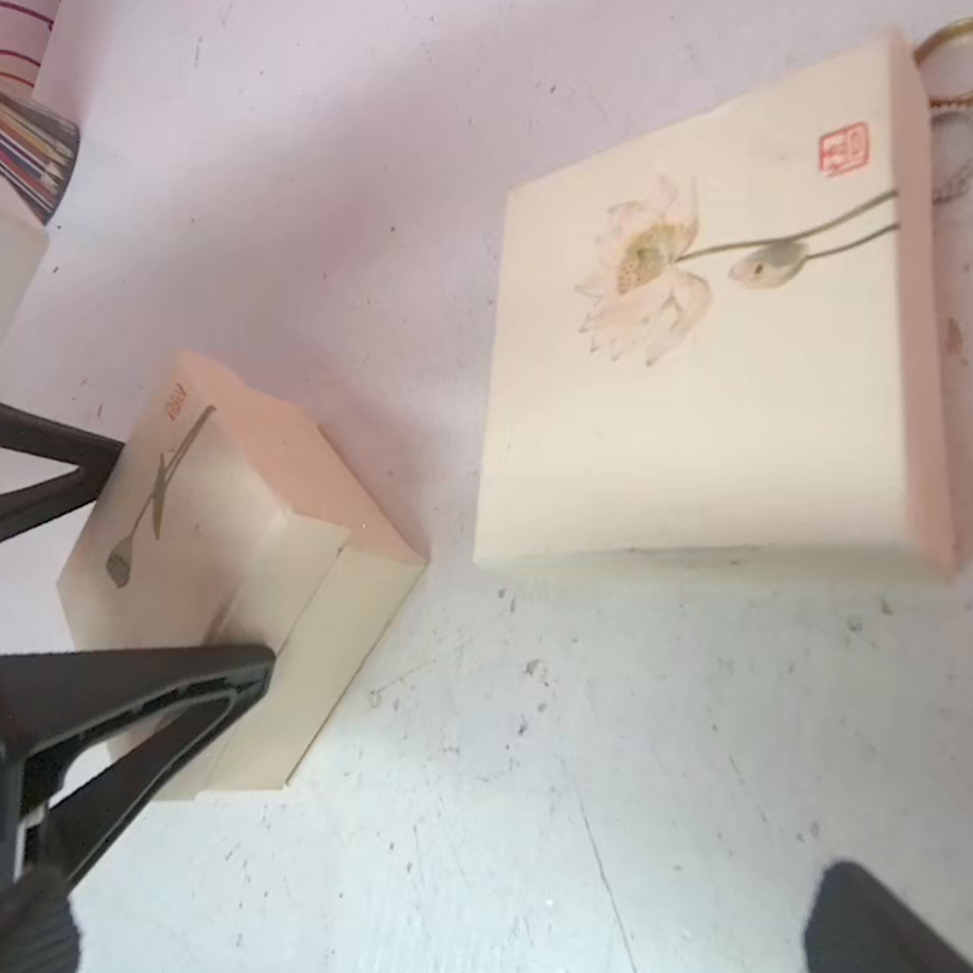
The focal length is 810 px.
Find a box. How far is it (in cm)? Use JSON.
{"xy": [712, 420], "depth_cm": 15.4}
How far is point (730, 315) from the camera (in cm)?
15.7
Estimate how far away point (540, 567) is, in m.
0.18
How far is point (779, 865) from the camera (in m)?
0.16
